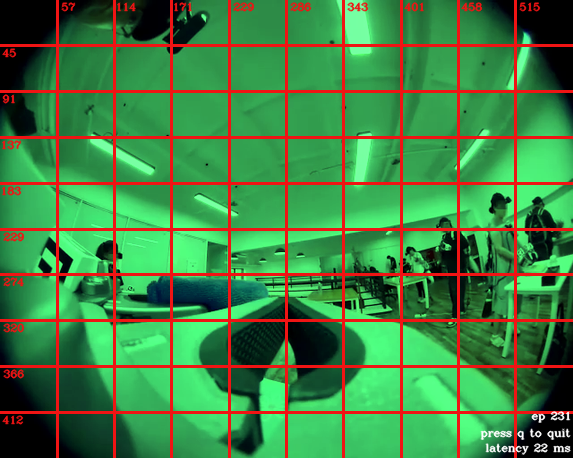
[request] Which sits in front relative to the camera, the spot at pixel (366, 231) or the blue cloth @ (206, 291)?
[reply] The blue cloth @ (206, 291) is the nearer one.
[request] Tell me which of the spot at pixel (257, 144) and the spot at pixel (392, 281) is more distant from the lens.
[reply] The spot at pixel (392, 281) is the farther one.
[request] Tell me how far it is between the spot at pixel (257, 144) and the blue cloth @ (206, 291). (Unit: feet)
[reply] The distance is about 9.6 feet.
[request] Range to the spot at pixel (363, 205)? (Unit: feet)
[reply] Roughly 11.3 feet from the viewpoint.
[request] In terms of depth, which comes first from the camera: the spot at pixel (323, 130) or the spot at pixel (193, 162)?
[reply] Looks like the spot at pixel (323, 130).
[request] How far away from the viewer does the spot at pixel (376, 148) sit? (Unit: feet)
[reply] It's 7.7 feet away.
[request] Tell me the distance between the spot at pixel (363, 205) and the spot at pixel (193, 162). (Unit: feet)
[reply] I get 14.6 feet.
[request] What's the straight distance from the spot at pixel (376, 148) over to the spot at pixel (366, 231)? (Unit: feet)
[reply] Around 6.7 feet.
